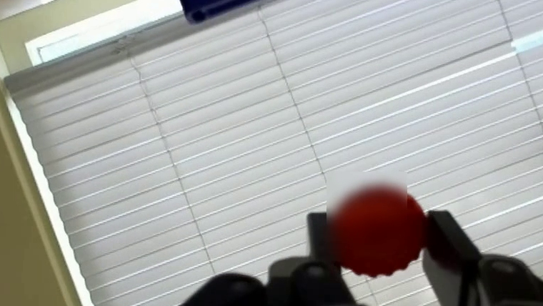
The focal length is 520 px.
distance camera to the orange disc at (378, 242)	15.1 centimetres
Euclidean distance the orange disc at (378, 242) to the surface at (1, 286)	71.4 centimetres
further back: the surface at (37, 48) or the surface at (301, 271)	the surface at (37, 48)
the surface at (1, 286)/the surface at (445, 267) closer to camera	the surface at (445, 267)
3D dist the surface at (301, 271) to the surface at (46, 35)	76.5 centimetres
the surface at (362, 106)-the surface at (354, 259) closer to camera	the surface at (354, 259)
the surface at (46, 35) range from camera	78.3 centimetres
